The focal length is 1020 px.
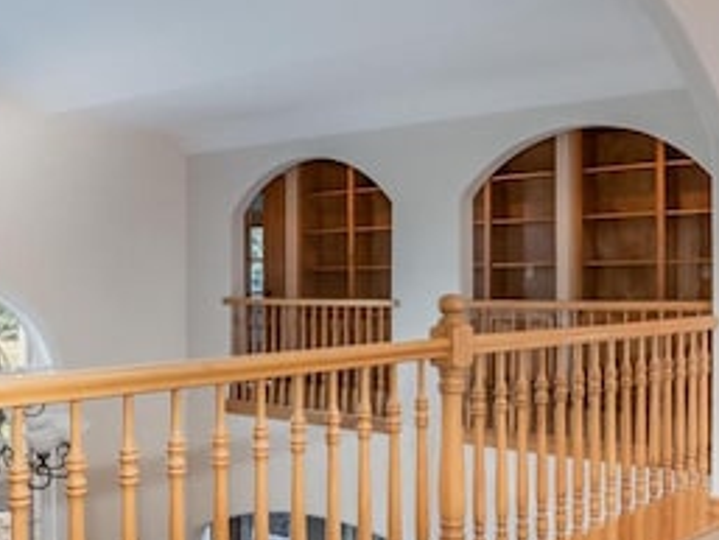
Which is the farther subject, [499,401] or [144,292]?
[144,292]

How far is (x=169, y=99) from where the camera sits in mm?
7965

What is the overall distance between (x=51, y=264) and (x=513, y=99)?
3.71m

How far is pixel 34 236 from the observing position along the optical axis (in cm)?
803

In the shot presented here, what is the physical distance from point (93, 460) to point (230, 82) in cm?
295

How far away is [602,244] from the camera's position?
285 inches

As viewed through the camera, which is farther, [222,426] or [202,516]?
[202,516]

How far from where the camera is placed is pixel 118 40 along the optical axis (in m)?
6.75

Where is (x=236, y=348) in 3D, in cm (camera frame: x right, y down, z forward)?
(-102, 68, 886)

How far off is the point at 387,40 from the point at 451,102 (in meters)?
1.25

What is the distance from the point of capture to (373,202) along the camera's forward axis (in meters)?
8.92

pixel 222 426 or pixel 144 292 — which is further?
pixel 144 292

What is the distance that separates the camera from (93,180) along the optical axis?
8554mm

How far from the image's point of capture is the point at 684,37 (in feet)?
12.3

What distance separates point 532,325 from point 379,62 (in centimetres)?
202

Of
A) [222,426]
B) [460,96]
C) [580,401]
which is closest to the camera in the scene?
[222,426]

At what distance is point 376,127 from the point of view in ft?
26.1

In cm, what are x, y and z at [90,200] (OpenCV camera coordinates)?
(-209, -53, 851)

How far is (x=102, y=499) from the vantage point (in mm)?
7608

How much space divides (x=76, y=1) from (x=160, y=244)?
10.7 ft

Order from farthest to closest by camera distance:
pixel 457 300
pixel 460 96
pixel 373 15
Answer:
pixel 460 96 → pixel 373 15 → pixel 457 300

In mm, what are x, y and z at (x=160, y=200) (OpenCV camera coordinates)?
(-1671, -581, 9163)

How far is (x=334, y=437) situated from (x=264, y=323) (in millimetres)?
6147
